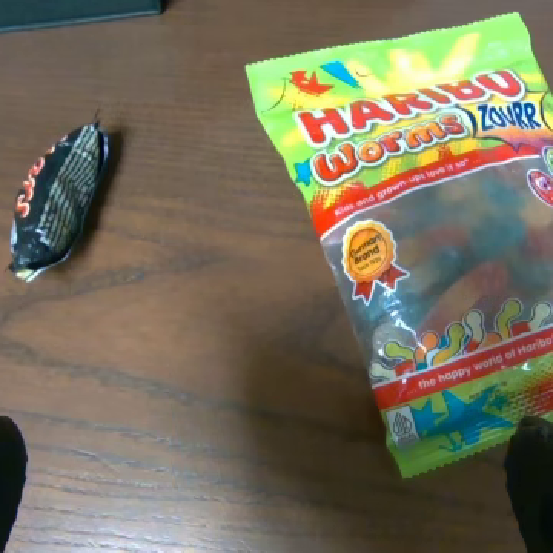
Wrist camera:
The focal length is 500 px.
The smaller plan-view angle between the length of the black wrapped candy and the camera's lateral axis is 77 deg.
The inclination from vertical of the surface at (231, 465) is 90 deg.
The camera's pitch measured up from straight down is 22 deg.
